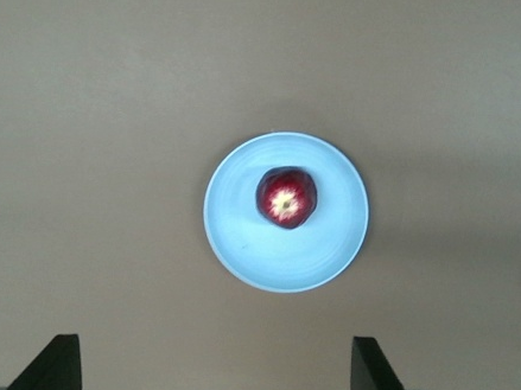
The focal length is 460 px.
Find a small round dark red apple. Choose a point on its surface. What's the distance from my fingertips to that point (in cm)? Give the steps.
Where the fingertips would meet: at (215, 363), depth ≈ 16.4 cm
Small round dark red apple: at (286, 193), depth ≈ 49.9 cm
Ahead = object depth − fingertip depth = 49.9 − 16.4 = 33.5 cm
Right of the fingertips ≈ 5.6 cm
Down from the fingertips ≈ -5.8 cm
Straight-line distance = √(ahead² + right² + down²) = √(33.5² + 5.6² + (-5.8)²) = 34.5 cm
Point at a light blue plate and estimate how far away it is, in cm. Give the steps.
Location: (277, 259)
Opposite edges: (204, 212), (368, 212)
Span in the image = 368 − 204 = 164 px
True span ≈ 20.2 cm
Distance = focal length × true span ÷ span in the image = 460 × 20.2 ÷ 164 = 56.7 cm
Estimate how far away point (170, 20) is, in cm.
56.4
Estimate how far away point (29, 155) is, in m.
0.610
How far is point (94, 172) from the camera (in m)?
0.605
